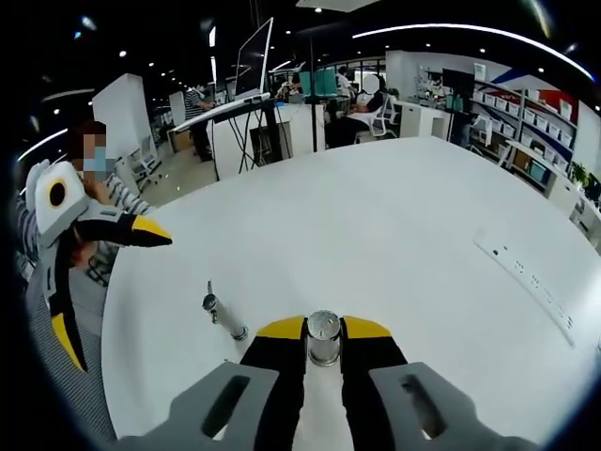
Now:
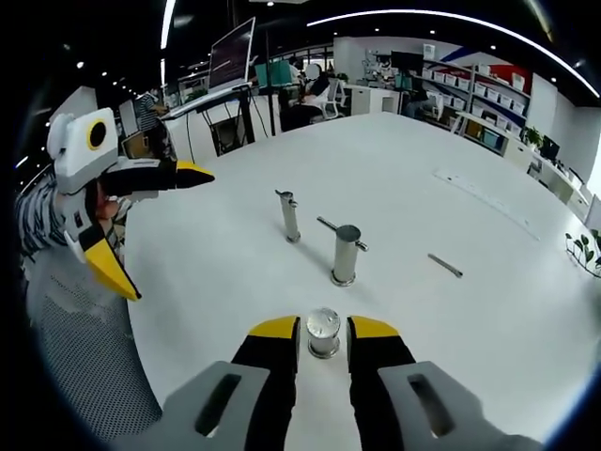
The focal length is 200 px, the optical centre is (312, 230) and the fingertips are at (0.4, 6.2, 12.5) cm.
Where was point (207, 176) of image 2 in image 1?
[164, 238]
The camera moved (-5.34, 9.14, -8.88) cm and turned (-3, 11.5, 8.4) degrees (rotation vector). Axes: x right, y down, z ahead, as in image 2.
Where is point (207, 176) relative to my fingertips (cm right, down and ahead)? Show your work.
In image 1: (164, 238)
Lens distortion: too large to triangulate
Depth by eye ~ 19.6 cm
Right of the camera ~ -11.8 cm
Down from the camera ~ -6.1 cm
From the fingertips = (right, down, depth) - fingertips = (-11.8, -6.1, 19.6) - (0.4, 6.2, 12.5) = (-12.2, -12.3, 7.1) cm
Would closing now pinch that exact spot? no
